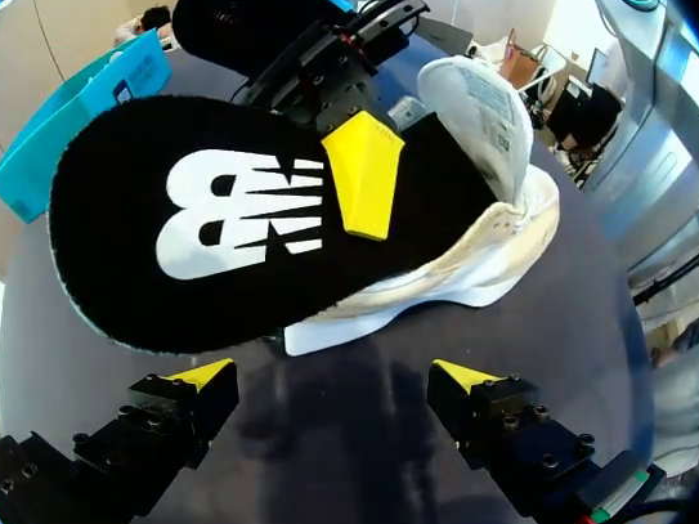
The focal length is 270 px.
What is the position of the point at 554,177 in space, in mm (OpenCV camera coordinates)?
(293, -119, 293)

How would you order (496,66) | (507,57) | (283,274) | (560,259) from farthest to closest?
(496,66) > (507,57) > (560,259) > (283,274)

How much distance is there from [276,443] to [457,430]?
0.445 ft

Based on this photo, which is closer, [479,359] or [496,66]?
[479,359]

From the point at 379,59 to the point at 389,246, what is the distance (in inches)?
4.01

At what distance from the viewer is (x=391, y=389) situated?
6.92 inches

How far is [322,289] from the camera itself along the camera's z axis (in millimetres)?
73

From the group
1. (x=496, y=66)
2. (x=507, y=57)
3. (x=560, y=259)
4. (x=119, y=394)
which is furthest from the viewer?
(x=496, y=66)

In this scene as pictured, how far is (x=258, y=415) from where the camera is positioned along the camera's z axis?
161 mm

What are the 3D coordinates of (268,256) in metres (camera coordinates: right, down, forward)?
(-0.019, -0.001, 0.062)

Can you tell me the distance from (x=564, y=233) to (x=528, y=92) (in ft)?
7.807

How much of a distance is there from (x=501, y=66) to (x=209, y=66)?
1.645 meters

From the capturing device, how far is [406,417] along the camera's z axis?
0.166m

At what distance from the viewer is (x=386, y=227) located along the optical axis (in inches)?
3.63

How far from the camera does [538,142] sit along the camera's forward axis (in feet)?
1.081

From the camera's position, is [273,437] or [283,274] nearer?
[283,274]

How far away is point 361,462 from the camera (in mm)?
150

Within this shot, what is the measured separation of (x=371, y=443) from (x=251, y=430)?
8.4cm

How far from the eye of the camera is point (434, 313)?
0.665 ft

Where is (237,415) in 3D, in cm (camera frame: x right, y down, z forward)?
(-7.8, 10.9, 16.0)

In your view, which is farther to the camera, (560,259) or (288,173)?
(560,259)

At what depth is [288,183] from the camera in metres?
0.069
